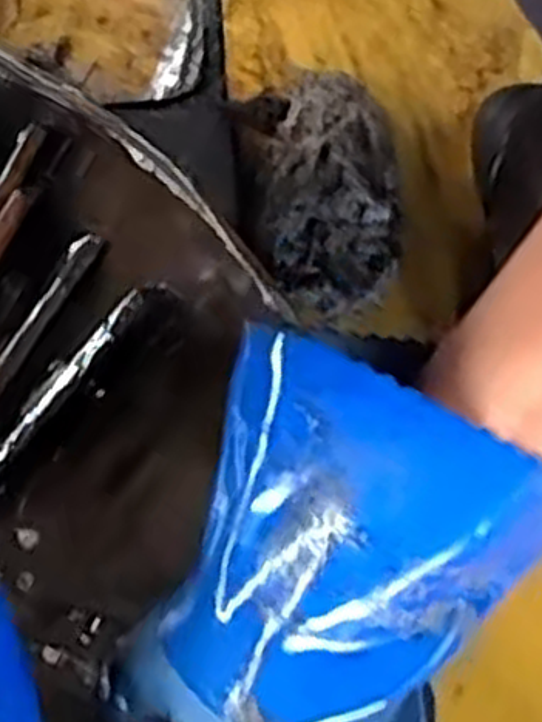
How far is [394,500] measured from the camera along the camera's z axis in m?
0.315

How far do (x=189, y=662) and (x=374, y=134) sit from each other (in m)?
0.544

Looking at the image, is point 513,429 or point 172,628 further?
point 172,628

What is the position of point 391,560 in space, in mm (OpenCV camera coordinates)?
(33, 54, 320)

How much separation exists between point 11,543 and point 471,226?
52.0 centimetres

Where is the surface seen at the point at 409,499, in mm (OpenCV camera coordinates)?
(38, 37, 314)

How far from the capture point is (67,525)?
1.566 ft

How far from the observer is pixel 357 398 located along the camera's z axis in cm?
31.0

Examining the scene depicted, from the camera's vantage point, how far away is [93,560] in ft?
1.563

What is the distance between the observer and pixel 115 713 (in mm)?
401

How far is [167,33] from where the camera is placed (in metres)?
0.850

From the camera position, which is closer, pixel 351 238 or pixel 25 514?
pixel 25 514

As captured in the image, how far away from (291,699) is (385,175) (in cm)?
53.2

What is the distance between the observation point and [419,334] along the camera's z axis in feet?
2.790

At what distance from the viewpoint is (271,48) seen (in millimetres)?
854

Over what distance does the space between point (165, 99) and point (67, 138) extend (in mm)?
393

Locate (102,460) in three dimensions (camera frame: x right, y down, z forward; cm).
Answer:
(-7.4, 4.2, 48.0)

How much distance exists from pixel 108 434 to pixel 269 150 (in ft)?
1.380

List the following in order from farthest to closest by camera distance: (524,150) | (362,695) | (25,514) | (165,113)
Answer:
(165,113) → (524,150) → (25,514) → (362,695)

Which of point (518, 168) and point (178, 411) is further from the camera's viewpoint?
point (518, 168)

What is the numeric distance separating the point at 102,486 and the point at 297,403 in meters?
0.191

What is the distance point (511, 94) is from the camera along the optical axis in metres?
0.796

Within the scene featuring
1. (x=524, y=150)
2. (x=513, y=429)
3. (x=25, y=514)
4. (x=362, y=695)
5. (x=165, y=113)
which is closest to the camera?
(x=513, y=429)
